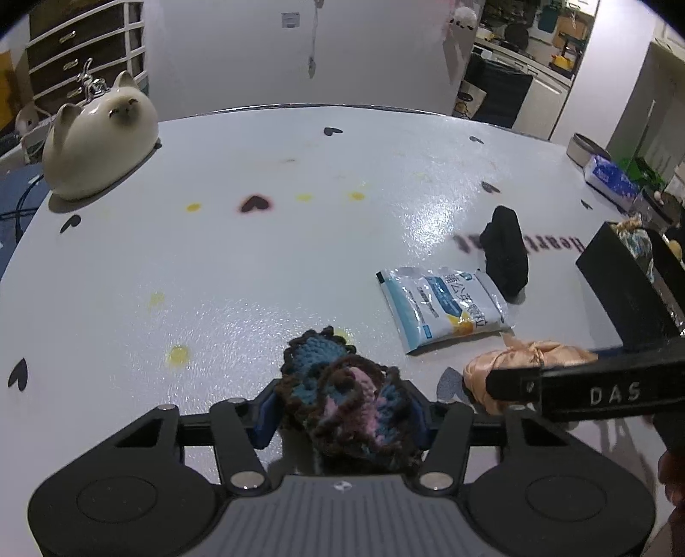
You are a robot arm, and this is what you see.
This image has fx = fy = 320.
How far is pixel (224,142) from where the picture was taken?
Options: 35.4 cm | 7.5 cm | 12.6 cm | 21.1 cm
35.4 cm
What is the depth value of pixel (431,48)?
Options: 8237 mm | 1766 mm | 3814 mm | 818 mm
818 mm
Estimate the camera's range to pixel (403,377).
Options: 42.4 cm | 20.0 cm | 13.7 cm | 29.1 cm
20.0 cm
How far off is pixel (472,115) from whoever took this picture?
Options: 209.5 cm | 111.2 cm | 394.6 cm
111.2 cm
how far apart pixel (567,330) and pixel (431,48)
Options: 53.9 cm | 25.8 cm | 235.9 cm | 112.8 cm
112.8 cm
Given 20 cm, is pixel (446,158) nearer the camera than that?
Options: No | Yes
No
